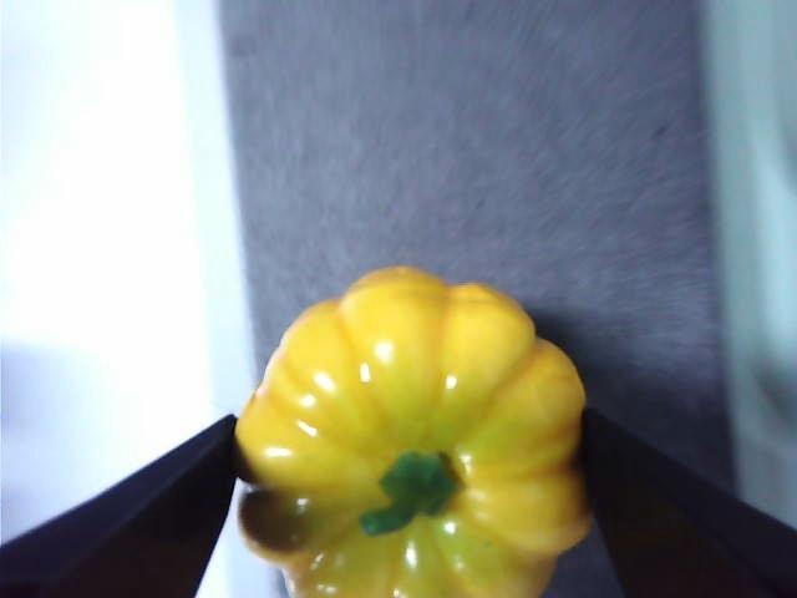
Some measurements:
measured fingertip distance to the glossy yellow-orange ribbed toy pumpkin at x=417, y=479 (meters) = 0.02
